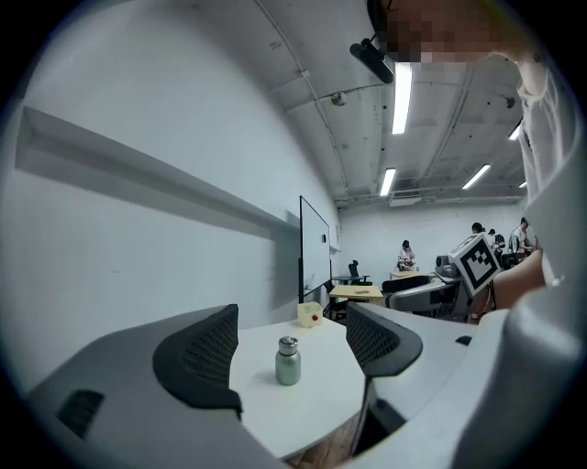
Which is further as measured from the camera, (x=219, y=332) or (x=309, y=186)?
(x=309, y=186)

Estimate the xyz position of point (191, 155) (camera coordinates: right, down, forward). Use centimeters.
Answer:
(-52.3, -41.0, 54.6)

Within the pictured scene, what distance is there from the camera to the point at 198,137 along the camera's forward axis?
57.5 cm

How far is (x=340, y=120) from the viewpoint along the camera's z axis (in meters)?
2.198

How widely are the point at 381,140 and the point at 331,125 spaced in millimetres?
1258

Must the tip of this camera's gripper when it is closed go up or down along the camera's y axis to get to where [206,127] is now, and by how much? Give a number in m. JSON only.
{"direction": "up", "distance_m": 0.701}

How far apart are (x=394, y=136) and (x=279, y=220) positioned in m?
3.456

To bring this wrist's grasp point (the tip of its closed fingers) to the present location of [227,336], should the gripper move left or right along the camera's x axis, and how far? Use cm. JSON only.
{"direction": "left", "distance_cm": 5.1}

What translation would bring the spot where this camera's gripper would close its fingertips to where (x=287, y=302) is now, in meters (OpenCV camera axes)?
(-0.091, 0.770, 1.478)

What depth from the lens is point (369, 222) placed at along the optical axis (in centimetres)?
529.8

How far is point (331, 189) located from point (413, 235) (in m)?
3.735

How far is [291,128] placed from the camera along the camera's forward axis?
6.308ft

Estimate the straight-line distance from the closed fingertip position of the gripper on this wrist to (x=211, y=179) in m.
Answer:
0.808

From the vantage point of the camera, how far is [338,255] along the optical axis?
543.4 centimetres

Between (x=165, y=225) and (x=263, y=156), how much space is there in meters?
0.994

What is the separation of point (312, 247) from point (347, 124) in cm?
267.8

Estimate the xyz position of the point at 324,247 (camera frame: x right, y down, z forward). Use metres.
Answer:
(0.450, 0.183, 2.041)

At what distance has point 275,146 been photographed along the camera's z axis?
1396 millimetres

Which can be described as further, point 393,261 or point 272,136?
point 393,261

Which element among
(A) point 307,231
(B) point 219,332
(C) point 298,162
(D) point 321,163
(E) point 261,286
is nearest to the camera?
(B) point 219,332

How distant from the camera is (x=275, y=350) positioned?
1.553ft

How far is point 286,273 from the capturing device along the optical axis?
1639mm

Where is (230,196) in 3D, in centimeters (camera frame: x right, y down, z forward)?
(-40.7, -25.2, 82.1)

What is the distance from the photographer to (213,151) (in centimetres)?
67.1

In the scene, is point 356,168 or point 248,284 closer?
point 248,284

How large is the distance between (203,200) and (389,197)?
603.3 centimetres

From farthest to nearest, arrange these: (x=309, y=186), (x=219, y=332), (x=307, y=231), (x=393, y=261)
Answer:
(x=393, y=261) > (x=309, y=186) > (x=307, y=231) > (x=219, y=332)
